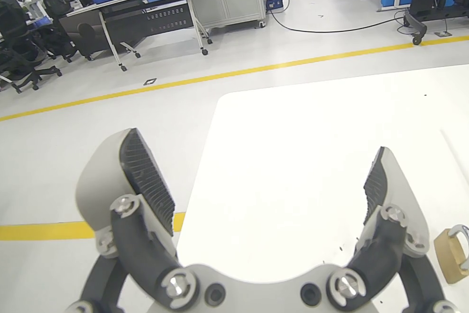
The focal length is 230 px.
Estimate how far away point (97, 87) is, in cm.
262.7
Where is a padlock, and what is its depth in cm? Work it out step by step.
Location: (455, 265)
Opposite edges: (449, 229), (466, 275)
Size in the image = √((466 − 449)² + (275 − 229)²) = 49 px
Actual size ≈ 4.4 cm
Distance from the camera = focal length × actual size ÷ size in the image = 230 × 4.4 ÷ 49 = 20.7 cm
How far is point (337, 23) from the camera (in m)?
2.817
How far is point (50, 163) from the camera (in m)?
1.717
